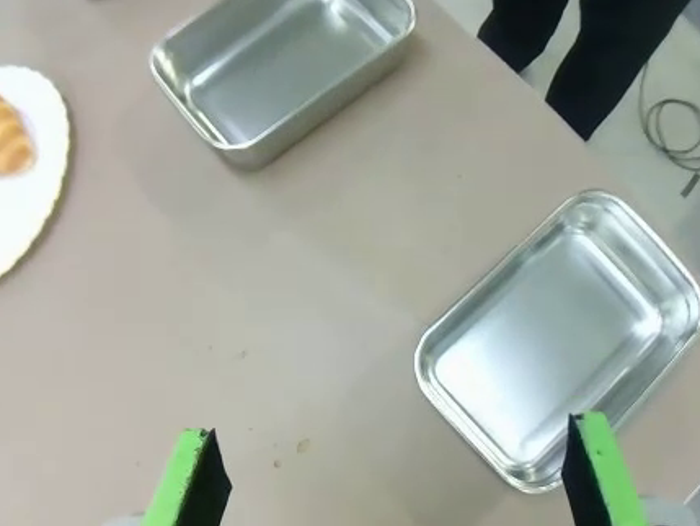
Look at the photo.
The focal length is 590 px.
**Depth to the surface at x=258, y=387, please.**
approximately 40.6 centimeters

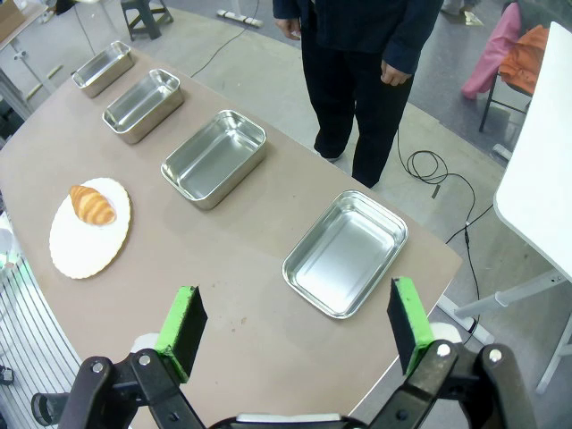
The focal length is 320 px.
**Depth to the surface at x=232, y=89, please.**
approximately 192.5 centimeters

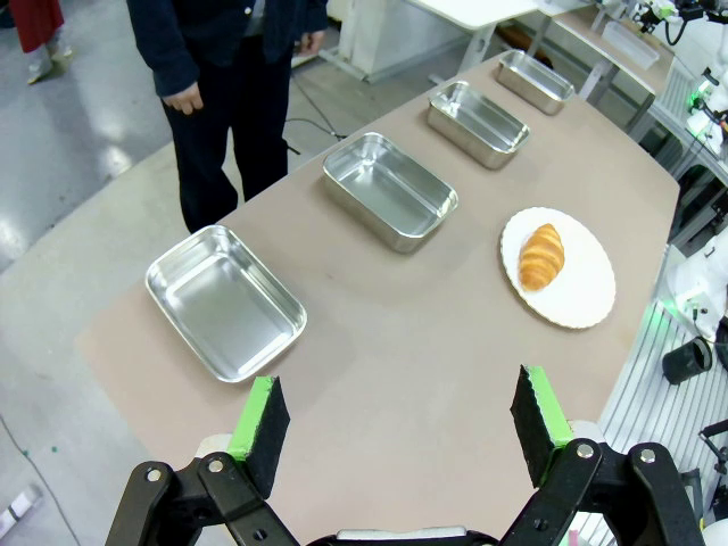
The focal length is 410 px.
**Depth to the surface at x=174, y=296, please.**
approximately 48.9 centimeters

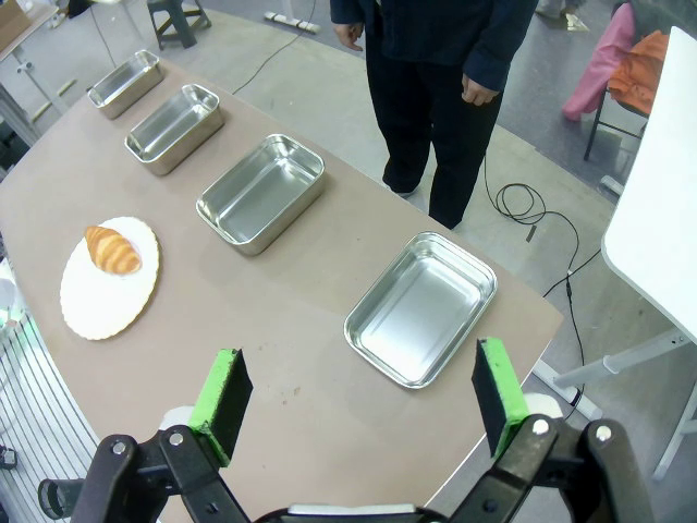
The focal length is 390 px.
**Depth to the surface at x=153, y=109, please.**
approximately 75.3 centimeters

